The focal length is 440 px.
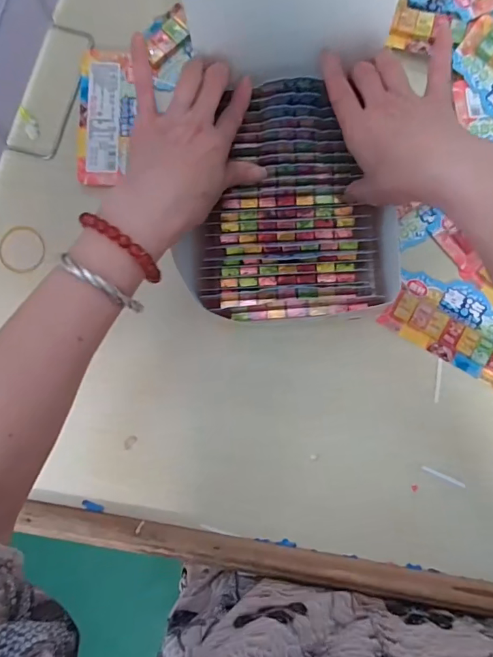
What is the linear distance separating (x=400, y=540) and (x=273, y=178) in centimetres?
35.6

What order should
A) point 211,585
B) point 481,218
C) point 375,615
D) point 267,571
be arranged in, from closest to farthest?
point 481,218
point 375,615
point 267,571
point 211,585

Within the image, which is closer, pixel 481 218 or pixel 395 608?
pixel 481 218

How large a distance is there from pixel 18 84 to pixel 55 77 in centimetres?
3.9

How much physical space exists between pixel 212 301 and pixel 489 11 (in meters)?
0.41

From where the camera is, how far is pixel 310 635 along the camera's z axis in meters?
0.30

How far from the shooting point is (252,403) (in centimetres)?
43.3

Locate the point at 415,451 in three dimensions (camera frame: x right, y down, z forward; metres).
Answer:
(0.161, 0.118, 0.418)

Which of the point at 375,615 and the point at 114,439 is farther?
the point at 114,439

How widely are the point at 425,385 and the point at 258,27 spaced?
0.48 metres

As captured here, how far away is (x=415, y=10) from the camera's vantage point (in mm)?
452

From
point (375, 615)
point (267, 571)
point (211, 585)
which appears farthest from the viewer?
point (211, 585)

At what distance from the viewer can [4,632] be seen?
0.596 feet

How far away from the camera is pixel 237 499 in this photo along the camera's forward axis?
0.42m

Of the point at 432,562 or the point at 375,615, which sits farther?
the point at 432,562

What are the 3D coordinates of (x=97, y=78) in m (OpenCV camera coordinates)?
(-0.153, -0.257, 0.457)

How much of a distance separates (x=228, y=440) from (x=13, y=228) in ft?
1.00

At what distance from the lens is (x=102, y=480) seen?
0.41 metres

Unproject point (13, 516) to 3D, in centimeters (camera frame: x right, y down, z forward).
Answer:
(-13.3, 10.7, 25.1)

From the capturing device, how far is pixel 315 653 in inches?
11.58

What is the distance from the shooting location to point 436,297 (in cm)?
44.2

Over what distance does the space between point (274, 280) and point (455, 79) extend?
28.7 cm

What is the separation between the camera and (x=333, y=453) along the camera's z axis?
0.42 m
